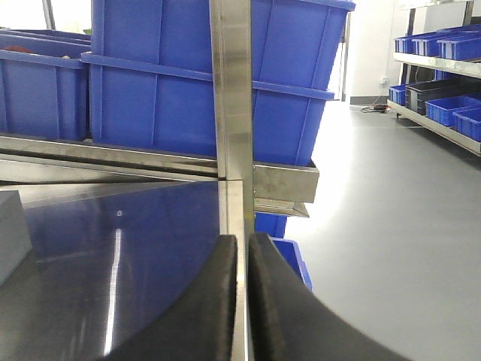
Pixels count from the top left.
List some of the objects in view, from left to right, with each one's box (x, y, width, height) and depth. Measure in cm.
- blue plastic bin: [0, 34, 89, 106]; 71.4 cm
- blue plastic bin: [0, 29, 91, 17]; 106.7 cm
- metal storage rack: [0, 0, 319, 361]; 67.0 cm
- blue plastic bin: [82, 53, 252, 112]; 72.0 cm
- blue plastic bin: [92, 0, 263, 89]; 67.9 cm
- blue plastic bin: [425, 96, 56, 30]; 313.3 cm
- blue plastic bin: [437, 33, 44, 27]; 301.7 cm
- blue plastic bin: [454, 108, 27, 33]; 283.7 cm

